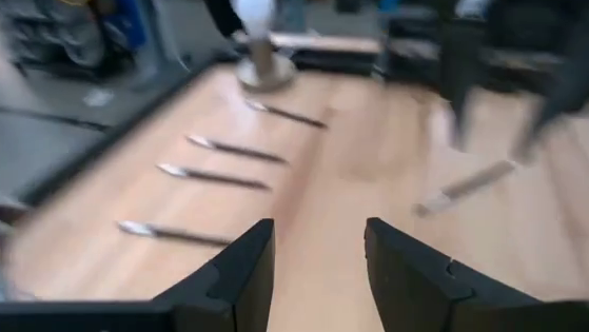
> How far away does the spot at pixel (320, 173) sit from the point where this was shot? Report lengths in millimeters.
395 millimeters or so.
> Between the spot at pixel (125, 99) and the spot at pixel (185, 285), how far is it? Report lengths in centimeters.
About 282.0 centimeters, straight-line.
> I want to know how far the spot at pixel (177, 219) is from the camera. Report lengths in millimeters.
The spot at pixel (177, 219) sits about 350 millimeters away.
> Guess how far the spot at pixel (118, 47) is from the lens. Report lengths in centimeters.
I'd say 285.5 centimeters.
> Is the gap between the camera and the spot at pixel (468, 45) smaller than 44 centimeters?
yes
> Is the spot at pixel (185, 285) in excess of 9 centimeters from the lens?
no
